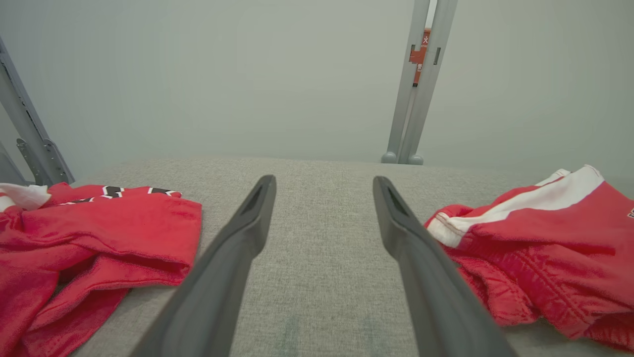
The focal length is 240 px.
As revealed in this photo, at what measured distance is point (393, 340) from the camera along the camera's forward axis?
14.1 cm

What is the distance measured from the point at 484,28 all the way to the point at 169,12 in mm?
658

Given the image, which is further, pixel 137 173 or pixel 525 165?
pixel 525 165

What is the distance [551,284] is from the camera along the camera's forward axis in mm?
129

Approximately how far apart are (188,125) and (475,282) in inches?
26.63

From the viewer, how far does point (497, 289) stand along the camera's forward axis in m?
0.137

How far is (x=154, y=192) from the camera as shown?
21.2 cm

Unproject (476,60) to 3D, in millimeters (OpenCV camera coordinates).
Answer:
(344, -237, 509)

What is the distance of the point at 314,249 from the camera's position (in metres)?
0.198

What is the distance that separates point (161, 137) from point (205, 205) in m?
0.528

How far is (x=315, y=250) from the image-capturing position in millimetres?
197

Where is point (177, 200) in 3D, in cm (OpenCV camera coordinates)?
(-12.3, 2.6, 21.0)

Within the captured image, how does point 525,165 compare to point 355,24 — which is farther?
point 525,165

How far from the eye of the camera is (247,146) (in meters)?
0.654

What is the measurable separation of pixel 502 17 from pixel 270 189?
623 millimetres

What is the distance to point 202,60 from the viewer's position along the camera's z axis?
0.548m

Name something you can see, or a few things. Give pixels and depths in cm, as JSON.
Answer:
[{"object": "metal post", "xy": [422, 86], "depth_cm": 54.9}]

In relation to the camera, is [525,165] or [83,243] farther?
[525,165]
